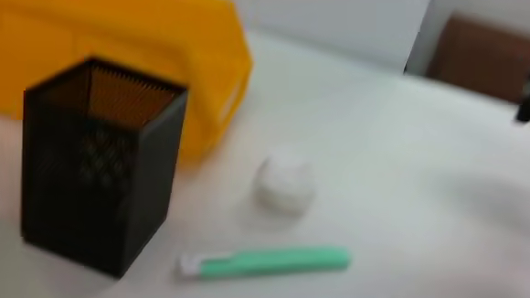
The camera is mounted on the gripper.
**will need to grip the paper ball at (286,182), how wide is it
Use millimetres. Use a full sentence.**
The paper ball at (286,182) is approximately 48 mm in width.

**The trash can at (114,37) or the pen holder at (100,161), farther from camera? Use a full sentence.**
Between the pen holder at (100,161) and the trash can at (114,37), the one that lies farther from the camera is the trash can.

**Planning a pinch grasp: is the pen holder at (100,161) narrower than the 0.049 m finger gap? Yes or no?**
no

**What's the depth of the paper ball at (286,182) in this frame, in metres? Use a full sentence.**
The paper ball at (286,182) is at a depth of 0.438 m.

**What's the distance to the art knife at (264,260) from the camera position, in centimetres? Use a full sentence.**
The z-distance from the camera to the art knife at (264,260) is 37.4 cm.

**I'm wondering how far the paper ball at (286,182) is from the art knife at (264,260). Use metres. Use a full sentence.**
Going straight from the art knife at (264,260) to the paper ball at (286,182) covers 0.080 m.

